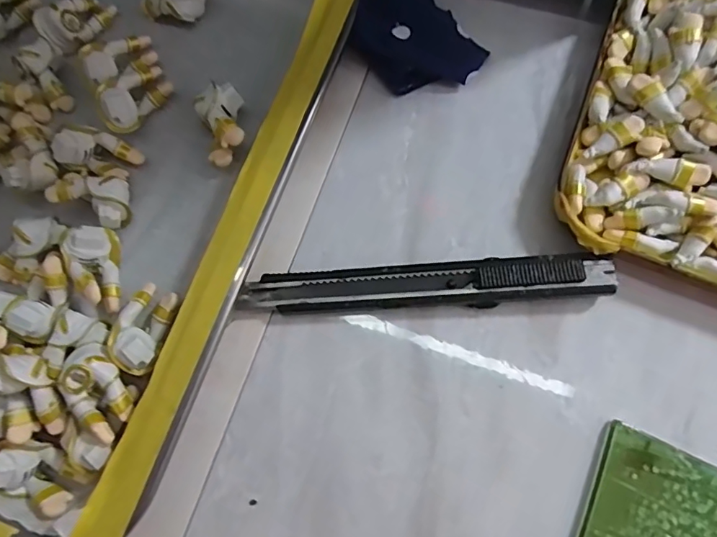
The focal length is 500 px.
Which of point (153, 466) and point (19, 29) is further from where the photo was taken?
point (19, 29)

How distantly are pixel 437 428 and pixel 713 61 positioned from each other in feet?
0.522

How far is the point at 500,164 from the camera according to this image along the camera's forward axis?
0.198 metres

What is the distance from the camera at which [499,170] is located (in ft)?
0.647

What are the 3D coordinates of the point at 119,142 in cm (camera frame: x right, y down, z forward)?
(-9.3, -4.9, 19.0)

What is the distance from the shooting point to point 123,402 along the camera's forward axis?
163mm

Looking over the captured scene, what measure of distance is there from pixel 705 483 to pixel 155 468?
173 millimetres

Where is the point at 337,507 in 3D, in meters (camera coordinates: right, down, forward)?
(-0.007, 0.081, 0.168)

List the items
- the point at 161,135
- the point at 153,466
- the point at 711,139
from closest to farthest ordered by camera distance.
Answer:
the point at 153,466, the point at 711,139, the point at 161,135

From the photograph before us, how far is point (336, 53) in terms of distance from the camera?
19.1cm

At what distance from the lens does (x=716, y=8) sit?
0.593 feet

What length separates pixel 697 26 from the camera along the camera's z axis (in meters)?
0.183

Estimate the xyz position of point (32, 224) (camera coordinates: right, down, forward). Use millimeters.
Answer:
(-118, -16, 174)

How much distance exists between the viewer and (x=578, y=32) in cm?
21.3

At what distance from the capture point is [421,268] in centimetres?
18.0

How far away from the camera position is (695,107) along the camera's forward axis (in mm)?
179

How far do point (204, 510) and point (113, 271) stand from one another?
9.2 centimetres

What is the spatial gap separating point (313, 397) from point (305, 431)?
0.012 metres

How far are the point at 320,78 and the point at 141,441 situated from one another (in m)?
0.142

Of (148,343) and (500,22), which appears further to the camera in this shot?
(500,22)

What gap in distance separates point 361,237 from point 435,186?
3.5 centimetres

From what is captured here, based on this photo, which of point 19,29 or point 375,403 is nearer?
point 375,403

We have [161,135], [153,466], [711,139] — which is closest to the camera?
[153,466]
